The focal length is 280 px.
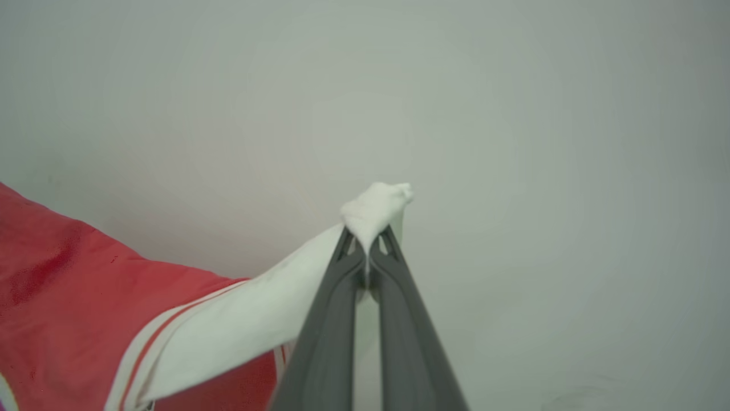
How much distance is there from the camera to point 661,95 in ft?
0.84

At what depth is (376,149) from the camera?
0.30 m

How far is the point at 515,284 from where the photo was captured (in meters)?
0.35

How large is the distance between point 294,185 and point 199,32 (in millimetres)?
178

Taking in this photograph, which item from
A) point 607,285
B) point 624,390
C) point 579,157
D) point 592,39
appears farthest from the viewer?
point 624,390

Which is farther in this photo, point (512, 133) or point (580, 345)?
point (580, 345)

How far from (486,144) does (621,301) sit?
0.955 ft

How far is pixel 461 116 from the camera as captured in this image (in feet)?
0.95

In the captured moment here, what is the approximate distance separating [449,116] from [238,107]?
223 millimetres

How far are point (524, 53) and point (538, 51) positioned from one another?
1.3 centimetres

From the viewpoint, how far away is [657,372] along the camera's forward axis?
39.0 centimetres

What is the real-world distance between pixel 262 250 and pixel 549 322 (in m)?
0.39

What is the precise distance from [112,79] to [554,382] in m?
0.69

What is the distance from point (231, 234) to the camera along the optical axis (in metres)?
0.34

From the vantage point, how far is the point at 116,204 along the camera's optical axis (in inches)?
12.98

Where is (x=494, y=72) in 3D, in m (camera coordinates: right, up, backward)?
(0.131, 0.129, -0.276)

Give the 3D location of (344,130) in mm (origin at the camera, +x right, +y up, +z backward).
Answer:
(-21, 76, -297)

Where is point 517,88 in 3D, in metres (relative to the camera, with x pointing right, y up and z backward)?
(0.155, 0.115, -0.279)

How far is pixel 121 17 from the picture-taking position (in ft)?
0.87

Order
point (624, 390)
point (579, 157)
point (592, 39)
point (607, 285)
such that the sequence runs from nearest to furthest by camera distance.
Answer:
point (592, 39) < point (579, 157) < point (607, 285) < point (624, 390)

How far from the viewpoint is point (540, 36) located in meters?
0.26

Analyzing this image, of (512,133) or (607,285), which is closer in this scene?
(512,133)
